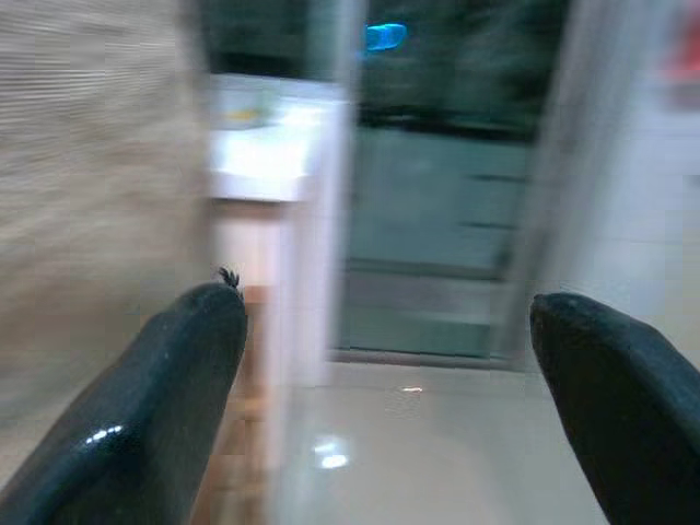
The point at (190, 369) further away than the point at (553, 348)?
no
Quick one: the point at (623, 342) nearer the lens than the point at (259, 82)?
yes
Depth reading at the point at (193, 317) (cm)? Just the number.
7.7
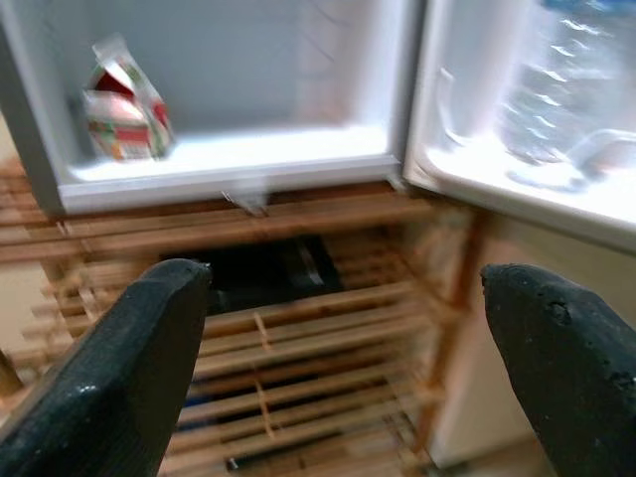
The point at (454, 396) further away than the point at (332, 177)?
yes
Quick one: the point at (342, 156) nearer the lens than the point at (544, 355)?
no
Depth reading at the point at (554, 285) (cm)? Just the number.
7.7
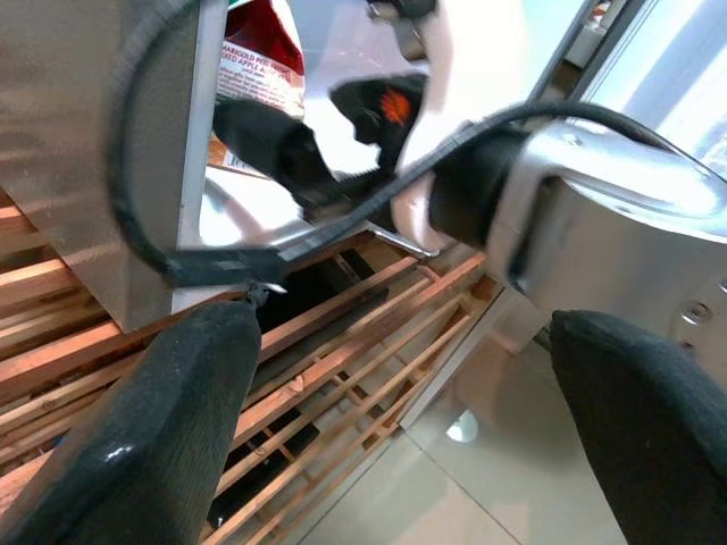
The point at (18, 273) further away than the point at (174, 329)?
yes
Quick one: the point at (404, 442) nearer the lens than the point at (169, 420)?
no
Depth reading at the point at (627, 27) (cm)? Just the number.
34.9
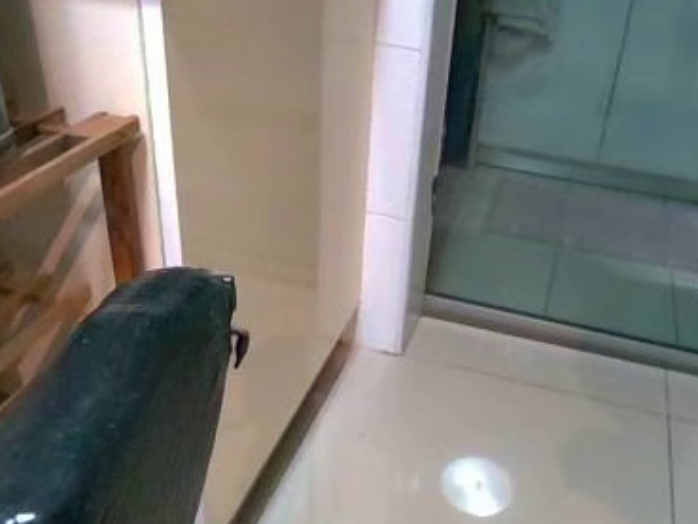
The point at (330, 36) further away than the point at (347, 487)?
no
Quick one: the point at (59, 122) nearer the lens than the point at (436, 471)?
yes
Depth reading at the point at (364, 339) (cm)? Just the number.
134.6
